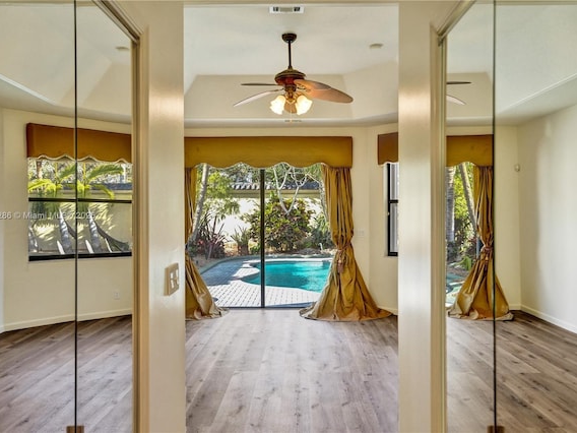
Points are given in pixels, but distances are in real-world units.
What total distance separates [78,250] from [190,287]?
4370 mm

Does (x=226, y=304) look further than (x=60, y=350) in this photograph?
Yes

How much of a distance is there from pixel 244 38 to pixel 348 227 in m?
2.79

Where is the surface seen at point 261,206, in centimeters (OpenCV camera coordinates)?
(-39, -14, 555)

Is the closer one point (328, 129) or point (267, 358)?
point (267, 358)

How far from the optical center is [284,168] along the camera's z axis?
546 cm

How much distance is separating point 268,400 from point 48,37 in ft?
8.39

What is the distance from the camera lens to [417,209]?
144cm

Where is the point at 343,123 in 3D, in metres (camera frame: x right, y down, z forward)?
(0.74, -1.25, 5.09)

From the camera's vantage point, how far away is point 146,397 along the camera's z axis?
127 centimetres

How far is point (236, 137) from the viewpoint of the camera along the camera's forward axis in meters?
5.24

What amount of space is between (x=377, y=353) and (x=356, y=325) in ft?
3.18

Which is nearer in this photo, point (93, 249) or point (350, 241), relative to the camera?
point (93, 249)

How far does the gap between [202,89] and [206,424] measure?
370 centimetres

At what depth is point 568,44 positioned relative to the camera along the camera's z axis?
655 millimetres

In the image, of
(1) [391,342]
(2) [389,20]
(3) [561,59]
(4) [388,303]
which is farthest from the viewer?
(4) [388,303]

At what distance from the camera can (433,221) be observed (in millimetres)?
1281

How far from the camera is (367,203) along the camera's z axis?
527 centimetres

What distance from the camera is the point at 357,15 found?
3056 mm

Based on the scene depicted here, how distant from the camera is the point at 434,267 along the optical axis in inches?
50.1

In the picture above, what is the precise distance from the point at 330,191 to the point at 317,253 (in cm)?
96

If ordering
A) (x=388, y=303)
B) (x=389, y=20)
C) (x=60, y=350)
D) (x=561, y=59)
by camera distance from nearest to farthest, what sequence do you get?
(x=561, y=59) < (x=60, y=350) < (x=389, y=20) < (x=388, y=303)

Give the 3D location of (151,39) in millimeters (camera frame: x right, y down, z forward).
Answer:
(-477, -619, 1326)
